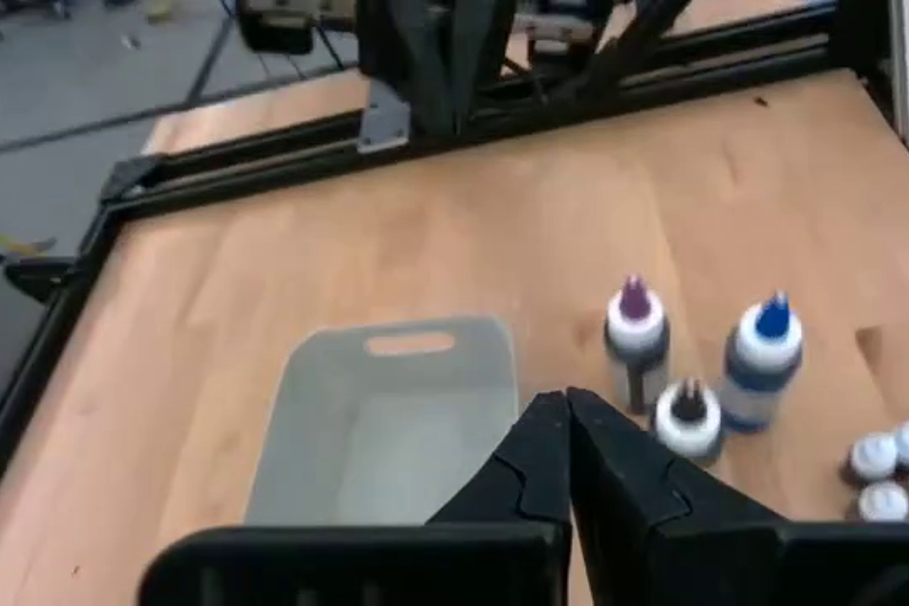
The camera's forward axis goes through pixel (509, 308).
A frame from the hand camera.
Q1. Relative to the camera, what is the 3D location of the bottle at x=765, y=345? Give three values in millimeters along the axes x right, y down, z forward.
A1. 113, 16, 241

